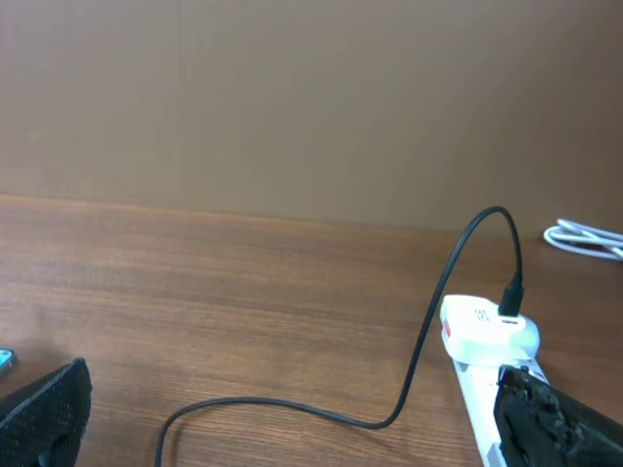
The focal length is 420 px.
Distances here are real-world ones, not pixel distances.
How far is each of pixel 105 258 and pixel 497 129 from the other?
0.536m

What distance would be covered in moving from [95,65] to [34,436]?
2.014 ft

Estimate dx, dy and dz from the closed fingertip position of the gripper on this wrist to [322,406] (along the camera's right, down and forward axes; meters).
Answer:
(0.012, 0.099, 0.230)

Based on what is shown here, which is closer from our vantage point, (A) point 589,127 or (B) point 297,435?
(B) point 297,435

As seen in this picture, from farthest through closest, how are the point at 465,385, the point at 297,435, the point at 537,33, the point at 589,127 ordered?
1. the point at 589,127
2. the point at 537,33
3. the point at 465,385
4. the point at 297,435

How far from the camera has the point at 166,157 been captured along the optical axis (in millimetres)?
618

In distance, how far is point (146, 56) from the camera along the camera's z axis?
1.828 feet

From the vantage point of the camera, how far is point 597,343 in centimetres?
42.8

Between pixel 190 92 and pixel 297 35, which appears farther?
pixel 190 92

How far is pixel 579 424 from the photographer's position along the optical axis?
0.070 metres

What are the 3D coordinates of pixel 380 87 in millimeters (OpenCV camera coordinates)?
(91, -194, 561)

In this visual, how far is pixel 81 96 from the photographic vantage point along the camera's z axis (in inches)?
23.04

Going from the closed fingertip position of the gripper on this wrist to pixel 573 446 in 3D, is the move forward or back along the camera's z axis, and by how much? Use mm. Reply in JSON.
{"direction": "back", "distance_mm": 23}

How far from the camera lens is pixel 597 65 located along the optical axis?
53.7cm

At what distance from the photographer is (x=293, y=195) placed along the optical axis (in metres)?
0.635

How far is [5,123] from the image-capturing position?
608 millimetres

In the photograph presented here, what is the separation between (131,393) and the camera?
12.60 inches

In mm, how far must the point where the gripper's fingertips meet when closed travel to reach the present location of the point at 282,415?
242

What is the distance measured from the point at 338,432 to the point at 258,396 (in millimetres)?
67

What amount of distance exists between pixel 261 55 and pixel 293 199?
0.206m

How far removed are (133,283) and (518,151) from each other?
529 mm

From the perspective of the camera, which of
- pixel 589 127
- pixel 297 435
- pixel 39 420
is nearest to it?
pixel 39 420

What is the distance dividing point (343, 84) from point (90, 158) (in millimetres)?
394

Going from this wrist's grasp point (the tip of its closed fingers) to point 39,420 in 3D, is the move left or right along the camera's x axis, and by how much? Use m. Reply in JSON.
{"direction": "left", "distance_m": 0.046}

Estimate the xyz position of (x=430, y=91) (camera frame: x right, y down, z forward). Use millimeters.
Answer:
(156, -188, 561)

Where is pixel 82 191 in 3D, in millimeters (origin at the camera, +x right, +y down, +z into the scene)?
(-363, -67, 649)

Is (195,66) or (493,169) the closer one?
(195,66)
